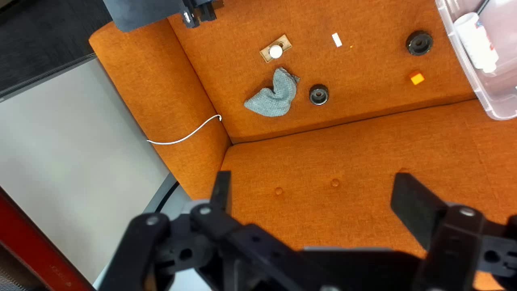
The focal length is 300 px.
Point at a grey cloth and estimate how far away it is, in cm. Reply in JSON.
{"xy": [270, 102], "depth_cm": 92.9}
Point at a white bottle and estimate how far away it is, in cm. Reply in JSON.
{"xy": [478, 45], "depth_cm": 75.4}
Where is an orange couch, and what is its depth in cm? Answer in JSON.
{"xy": [313, 162], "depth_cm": 92.4}
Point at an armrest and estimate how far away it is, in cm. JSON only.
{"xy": [142, 57], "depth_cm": 86.9}
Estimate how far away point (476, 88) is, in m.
0.729
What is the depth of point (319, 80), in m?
0.933
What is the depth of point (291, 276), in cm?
7.4
